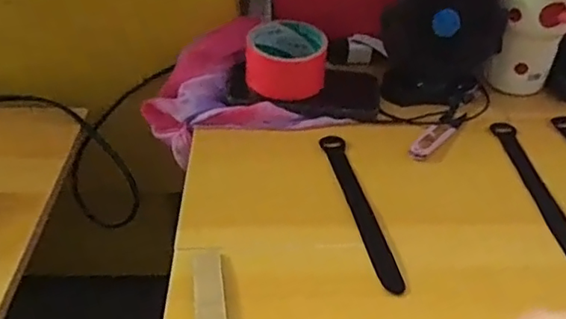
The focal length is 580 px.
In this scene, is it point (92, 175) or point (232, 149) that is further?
point (92, 175)

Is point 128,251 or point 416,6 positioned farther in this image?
point 128,251

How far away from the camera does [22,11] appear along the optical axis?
0.711 m

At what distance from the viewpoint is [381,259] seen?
48.1 cm

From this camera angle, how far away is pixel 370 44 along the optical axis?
0.701 metres

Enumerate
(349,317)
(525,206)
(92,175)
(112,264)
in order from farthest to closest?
(112,264)
(92,175)
(525,206)
(349,317)

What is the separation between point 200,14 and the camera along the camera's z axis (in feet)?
2.446

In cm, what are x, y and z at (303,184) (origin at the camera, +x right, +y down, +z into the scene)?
(2.0, 2.4, 55.0)

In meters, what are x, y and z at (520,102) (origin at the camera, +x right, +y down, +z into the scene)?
(0.272, -0.065, 0.656)

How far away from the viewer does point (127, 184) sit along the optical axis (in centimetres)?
71.0

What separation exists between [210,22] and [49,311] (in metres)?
0.500

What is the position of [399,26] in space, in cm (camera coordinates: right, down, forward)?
(12.5, -14.2, 62.3)

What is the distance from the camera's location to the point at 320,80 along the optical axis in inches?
25.56

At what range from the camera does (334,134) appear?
23.90 inches

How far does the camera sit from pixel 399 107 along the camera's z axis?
64.1 cm

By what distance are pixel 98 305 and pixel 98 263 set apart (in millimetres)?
67

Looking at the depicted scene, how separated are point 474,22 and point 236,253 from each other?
14.10 inches

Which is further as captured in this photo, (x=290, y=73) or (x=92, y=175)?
(x=92, y=175)

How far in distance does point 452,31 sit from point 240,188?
0.897 ft

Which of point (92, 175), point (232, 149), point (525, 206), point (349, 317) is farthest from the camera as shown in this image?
point (92, 175)

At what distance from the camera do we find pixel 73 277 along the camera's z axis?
92.8 cm

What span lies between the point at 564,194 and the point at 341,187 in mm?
213

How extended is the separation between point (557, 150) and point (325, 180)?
0.247m
